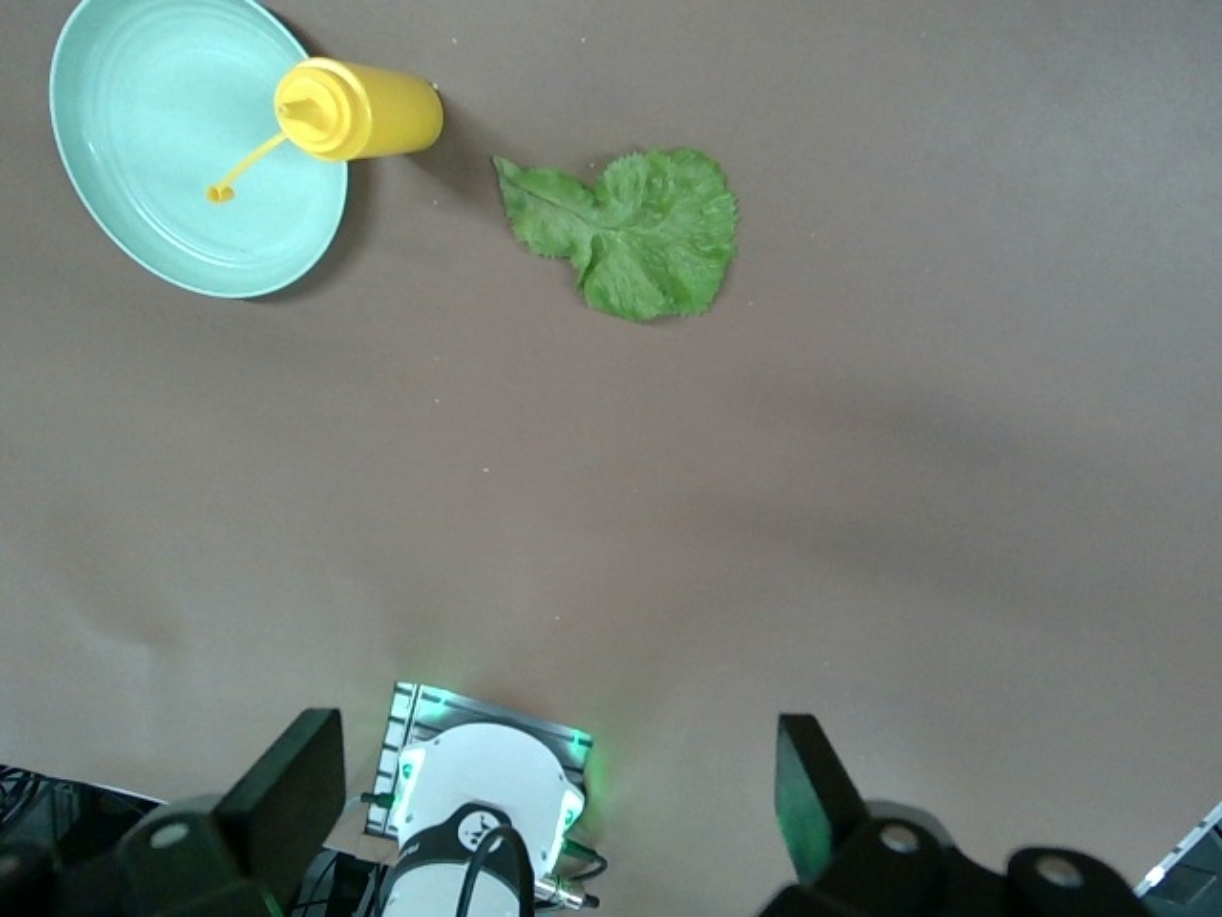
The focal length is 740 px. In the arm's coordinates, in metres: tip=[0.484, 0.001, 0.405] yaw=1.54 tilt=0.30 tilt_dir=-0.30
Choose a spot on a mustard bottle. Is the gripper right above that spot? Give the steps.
Mustard bottle: at (361, 109)
Where the gripper would land: (639, 323)
Error right in the picture ~ -0.133 m
Error up in the picture ~ 0.137 m
Picture right, in the arm's axes = (cos(yaw), sin(yaw)) = (cos(1.54), sin(1.54)) = (0.031, 1.000)
Picture up, in the arm's axes = (-sin(yaw), cos(yaw)) = (-1.000, 0.031)
Move = error right * picture right + error up * picture up = -0.133 * (0.031, 1.000) + 0.137 * (-1.000, 0.031) = (-0.141, -0.129) m
Goal = tip + move = (0.484, 0.001) + (-0.141, -0.129) = (0.343, -0.128) m
Length of the move = sqrt((-0.141)**2 + (-0.129)**2) = 0.191 m
Lined up (within 0.02 m)? 0.191 >= 0.02, so no
